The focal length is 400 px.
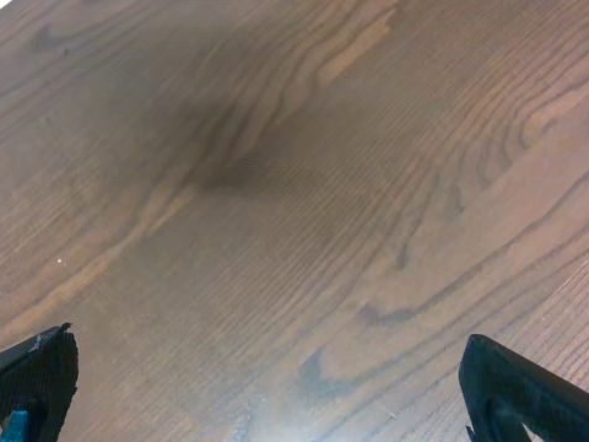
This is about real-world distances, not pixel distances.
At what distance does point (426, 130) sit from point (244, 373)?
0.280m

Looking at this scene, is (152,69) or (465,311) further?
(152,69)

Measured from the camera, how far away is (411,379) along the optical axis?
334 mm

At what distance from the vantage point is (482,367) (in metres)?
0.089

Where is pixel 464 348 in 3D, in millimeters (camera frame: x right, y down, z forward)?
(140, 105, 340)

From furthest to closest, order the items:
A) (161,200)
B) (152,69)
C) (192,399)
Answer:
1. (152,69)
2. (161,200)
3. (192,399)

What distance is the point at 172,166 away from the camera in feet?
1.273

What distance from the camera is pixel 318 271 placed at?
358 mm

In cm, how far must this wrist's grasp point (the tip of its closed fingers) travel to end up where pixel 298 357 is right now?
25.8

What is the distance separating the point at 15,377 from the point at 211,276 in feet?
0.953

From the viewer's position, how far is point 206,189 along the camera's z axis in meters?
0.380

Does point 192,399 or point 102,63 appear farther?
point 102,63

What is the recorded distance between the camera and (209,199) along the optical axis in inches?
14.87

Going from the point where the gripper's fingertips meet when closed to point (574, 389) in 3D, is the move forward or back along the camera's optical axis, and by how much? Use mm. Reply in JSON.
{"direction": "back", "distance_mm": 23}

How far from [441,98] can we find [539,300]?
0.203 meters

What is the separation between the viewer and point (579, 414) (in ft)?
0.210

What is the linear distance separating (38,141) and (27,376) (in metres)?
0.408

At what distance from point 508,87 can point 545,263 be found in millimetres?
173

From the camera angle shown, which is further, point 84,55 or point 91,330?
point 84,55

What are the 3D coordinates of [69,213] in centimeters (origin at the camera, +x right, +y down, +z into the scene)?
(-22.3, -0.8, 37.7)

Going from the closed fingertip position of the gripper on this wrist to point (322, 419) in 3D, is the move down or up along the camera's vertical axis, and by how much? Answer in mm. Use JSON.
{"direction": "down", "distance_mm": 127}

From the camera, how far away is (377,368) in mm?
337

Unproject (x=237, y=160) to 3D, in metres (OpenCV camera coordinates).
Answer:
(-0.057, -0.060, 0.388)

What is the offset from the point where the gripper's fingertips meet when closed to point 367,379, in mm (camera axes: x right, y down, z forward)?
(67, 97, 240)

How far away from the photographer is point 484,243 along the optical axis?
36.3 cm

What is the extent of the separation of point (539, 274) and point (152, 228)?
0.346m

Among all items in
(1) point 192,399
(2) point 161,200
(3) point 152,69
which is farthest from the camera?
(3) point 152,69
